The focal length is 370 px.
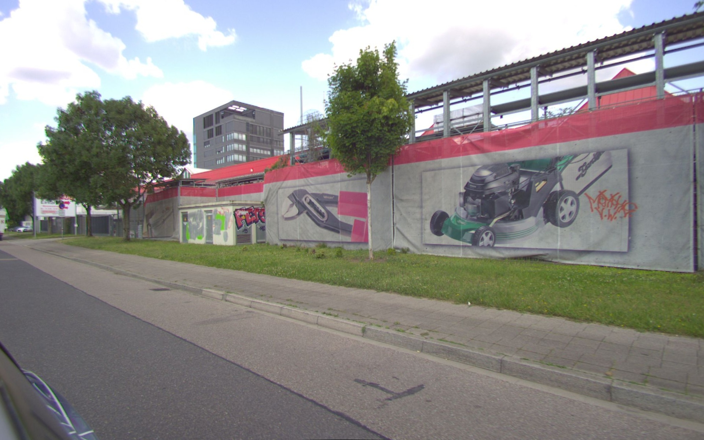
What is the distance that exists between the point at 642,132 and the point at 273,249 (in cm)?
1471

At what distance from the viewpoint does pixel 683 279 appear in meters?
7.61

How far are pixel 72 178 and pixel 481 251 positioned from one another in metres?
25.1

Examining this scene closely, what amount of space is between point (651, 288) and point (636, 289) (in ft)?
0.87

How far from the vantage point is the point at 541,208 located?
1055cm

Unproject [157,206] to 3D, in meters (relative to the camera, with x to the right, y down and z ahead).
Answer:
(-15.73, -0.99, 30.40)

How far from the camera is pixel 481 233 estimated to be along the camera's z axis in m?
11.8

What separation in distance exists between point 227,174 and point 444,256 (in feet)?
144

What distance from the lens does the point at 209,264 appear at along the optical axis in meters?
13.6

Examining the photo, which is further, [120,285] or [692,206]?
[120,285]

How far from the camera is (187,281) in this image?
1077cm

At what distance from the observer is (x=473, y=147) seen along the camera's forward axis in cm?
1192

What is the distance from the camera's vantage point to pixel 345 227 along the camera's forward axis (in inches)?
621

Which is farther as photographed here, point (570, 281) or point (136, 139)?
point (136, 139)

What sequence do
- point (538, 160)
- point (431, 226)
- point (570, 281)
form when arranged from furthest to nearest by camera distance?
point (431, 226) → point (538, 160) → point (570, 281)

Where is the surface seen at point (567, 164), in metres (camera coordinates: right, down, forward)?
(6.06, -1.44, 10.05)

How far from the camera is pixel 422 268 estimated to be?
1014 cm

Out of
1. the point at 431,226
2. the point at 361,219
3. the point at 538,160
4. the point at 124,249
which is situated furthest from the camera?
the point at 124,249

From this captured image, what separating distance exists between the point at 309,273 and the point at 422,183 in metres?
5.57

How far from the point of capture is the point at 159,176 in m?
26.9

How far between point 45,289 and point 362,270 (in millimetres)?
8307

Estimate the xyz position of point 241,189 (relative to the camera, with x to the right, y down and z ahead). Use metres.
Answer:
(-7.83, -2.13, 27.33)
